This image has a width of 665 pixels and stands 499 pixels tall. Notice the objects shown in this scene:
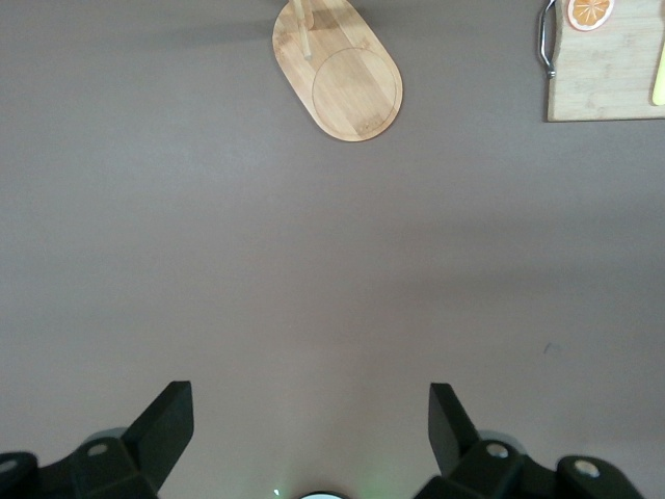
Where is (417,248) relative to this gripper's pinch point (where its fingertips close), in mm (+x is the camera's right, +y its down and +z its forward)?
(136, -70, 457)

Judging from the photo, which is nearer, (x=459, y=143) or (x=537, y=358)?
(x=459, y=143)

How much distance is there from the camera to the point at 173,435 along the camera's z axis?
0.134 metres

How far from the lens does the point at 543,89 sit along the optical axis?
57.6 cm

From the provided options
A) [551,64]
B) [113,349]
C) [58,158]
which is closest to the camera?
[551,64]

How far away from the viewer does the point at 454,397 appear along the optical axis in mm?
135

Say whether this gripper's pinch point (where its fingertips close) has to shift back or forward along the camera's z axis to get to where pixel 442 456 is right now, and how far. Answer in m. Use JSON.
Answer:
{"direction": "back", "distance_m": 0.035}

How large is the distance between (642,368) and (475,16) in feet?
1.992

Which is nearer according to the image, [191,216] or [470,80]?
[470,80]

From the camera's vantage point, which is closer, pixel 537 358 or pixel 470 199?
pixel 470 199

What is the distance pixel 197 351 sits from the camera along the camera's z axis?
25.98 inches

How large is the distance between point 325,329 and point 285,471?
27.1cm

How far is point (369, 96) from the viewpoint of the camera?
0.576 metres

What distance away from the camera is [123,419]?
68.5 centimetres

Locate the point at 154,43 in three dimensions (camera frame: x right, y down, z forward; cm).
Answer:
(-26.3, -30.5, 57.7)

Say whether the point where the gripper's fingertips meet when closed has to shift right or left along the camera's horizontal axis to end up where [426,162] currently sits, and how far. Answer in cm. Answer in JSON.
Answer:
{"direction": "right", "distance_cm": 14.5}

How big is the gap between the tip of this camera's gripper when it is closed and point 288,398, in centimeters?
54.2

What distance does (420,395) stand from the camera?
66.4 cm

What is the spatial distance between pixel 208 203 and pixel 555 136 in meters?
0.527

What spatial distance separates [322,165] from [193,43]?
10.01 inches

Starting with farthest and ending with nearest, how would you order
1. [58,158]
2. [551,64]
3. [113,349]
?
[113,349]
[58,158]
[551,64]

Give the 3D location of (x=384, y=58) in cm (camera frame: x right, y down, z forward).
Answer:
(7.0, -27.6, 56.7)

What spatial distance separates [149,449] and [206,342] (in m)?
0.568

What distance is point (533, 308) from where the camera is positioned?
63.4 cm

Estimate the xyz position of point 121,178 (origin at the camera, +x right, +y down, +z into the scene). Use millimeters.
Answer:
(-329, -116, 612)

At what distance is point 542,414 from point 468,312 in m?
0.222

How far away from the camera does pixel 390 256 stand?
0.625 metres
